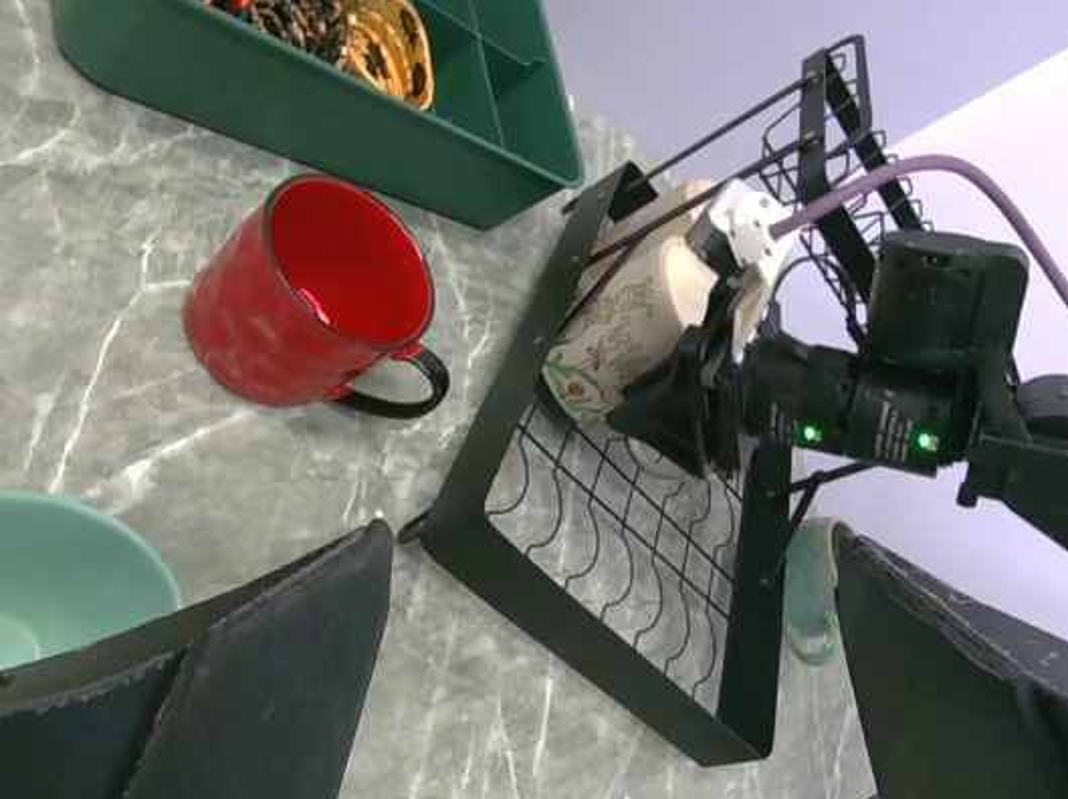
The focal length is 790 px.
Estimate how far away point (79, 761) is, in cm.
6.7
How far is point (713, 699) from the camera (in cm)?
58.8
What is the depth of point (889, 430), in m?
0.398
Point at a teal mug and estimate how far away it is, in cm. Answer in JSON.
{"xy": [83, 580], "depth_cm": 27.9}
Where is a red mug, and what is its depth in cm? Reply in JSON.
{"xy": [279, 339], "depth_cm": 34.9}
